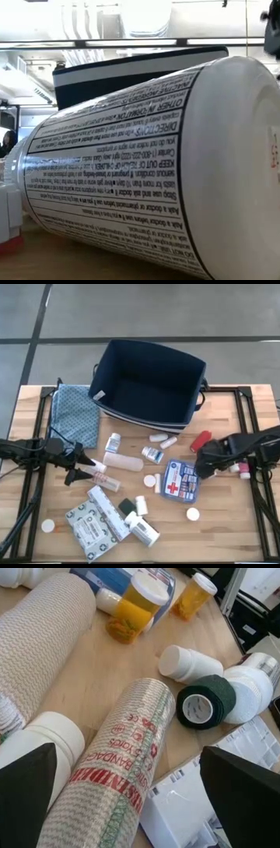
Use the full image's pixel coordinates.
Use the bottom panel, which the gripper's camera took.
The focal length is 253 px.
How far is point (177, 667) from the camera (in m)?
0.284
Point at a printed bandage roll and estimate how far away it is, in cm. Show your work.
Pixel: (122, 762)
Opposite edges: (81, 758), (151, 781)
Span in the image = √((151 − 81)² + (781 − 758)²) = 74 px
Actual span ≈ 4.5 cm
Distance = focal length × actual span ÷ span in the image = 253 × 4.5 ÷ 74 = 15.4 cm
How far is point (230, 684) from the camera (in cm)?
26.8
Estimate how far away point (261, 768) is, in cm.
8.1
